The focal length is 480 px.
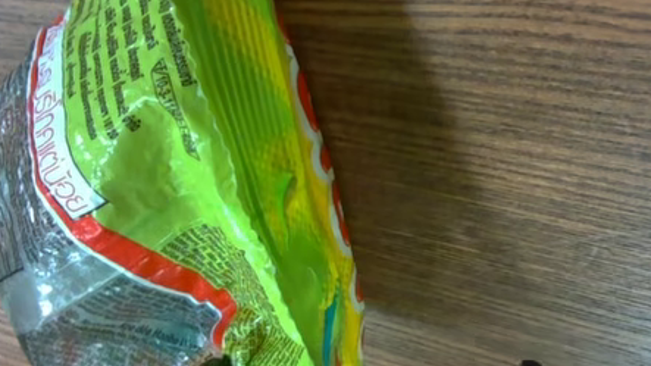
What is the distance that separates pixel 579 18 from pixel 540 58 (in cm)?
1.0

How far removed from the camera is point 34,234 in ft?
0.356

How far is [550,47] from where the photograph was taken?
0.314 feet

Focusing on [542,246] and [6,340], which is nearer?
[542,246]

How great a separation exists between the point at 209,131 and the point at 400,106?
4.8 centimetres

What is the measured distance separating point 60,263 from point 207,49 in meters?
0.058

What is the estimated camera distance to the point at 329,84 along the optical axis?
0.119 meters

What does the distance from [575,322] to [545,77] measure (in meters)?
0.066

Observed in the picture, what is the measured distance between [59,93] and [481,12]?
0.281 ft

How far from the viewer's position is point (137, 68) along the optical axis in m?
0.088

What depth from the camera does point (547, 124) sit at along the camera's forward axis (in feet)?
0.334

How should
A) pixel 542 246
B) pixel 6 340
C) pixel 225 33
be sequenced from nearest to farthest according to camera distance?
pixel 225 33, pixel 542 246, pixel 6 340

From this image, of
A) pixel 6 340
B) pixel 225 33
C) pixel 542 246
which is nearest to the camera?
pixel 225 33

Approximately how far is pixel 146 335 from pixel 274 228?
47mm

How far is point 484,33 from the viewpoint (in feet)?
0.328

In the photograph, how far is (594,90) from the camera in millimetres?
95

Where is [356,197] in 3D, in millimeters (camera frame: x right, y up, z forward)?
(9, -4, 129)

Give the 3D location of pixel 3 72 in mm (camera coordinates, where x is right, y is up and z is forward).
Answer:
(-101, 35, 163)

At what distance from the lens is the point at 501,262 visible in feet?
0.393

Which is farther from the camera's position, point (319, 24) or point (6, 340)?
point (6, 340)

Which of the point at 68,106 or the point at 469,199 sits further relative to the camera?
the point at 469,199

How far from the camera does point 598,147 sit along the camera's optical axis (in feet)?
0.326

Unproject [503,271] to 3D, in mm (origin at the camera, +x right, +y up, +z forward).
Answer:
(47, -23, 121)
